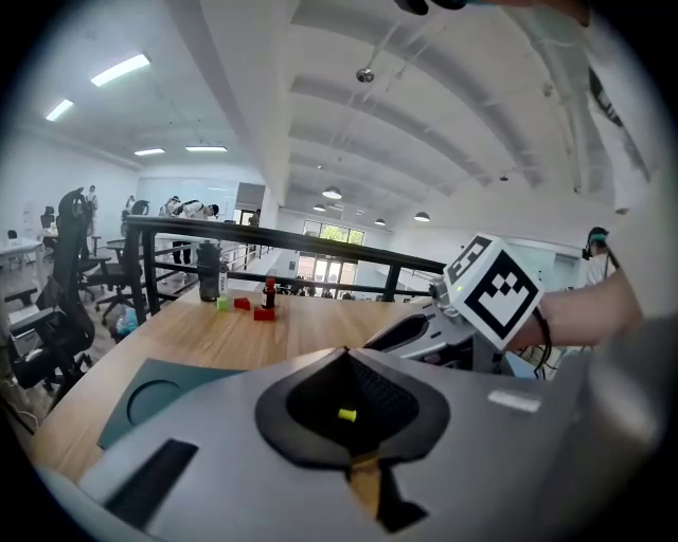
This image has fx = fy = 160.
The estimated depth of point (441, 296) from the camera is 153 millimetres.
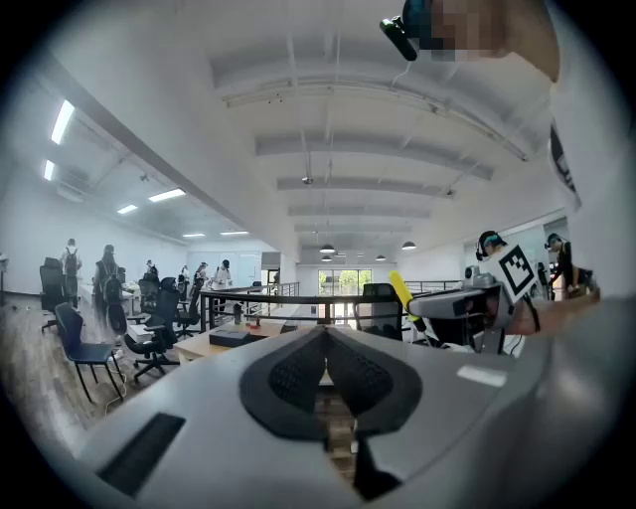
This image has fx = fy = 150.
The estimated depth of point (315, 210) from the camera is 5279 millimetres.
